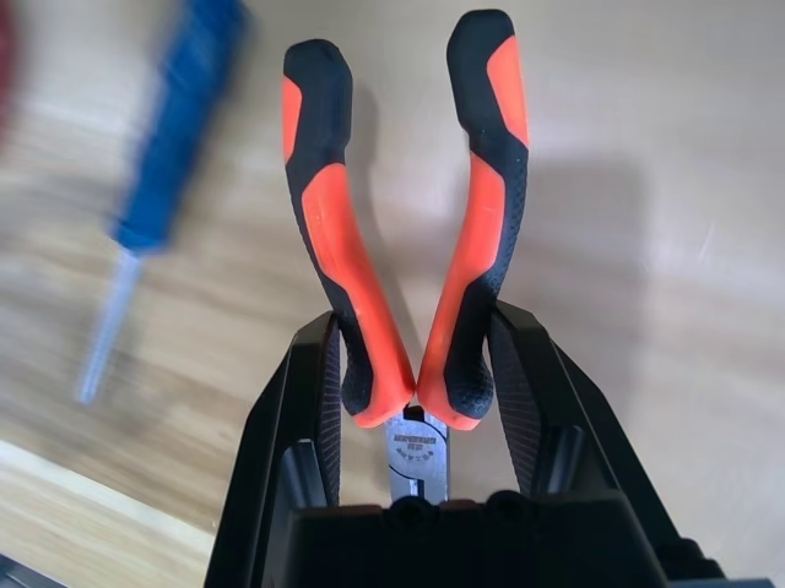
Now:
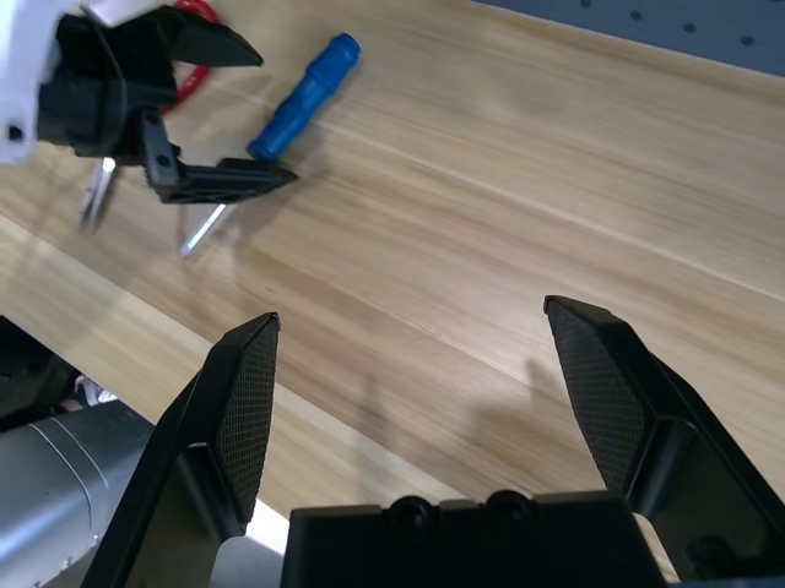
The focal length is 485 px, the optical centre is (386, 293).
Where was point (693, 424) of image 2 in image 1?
on the gripper
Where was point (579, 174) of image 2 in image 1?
[646, 137]
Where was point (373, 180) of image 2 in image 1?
hidden
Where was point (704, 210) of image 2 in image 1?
out of view
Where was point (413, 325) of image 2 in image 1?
hidden
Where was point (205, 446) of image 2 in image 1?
on the gripper
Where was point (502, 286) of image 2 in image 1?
hidden
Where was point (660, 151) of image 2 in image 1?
out of view
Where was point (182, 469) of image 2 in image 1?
on the gripper
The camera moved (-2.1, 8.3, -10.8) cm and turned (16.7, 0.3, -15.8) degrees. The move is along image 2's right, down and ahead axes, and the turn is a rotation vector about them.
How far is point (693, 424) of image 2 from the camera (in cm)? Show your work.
Same point in image 1: it moves with the camera, so can't triangulate
Depth: about 8.0 cm
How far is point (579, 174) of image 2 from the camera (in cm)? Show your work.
Same point in image 1: (646, 137)
Lens distortion: small
With the camera's turn undone = (646, 137) rotated by (-16.7, -0.3, 15.8) degrees = (648, 355)
Shift in y = 355 - 174 = 181 px
Pixels from centre = 355 - 293 = 62 px
Depth = (focal length * move down - pixels from centre * move ahead) / shift = (485 * 8.3 - 62 * (-10.8)) / 181 = (4025.5 - (-669.6)) / 181 = 4695.1 / 181 = 25.9 cm
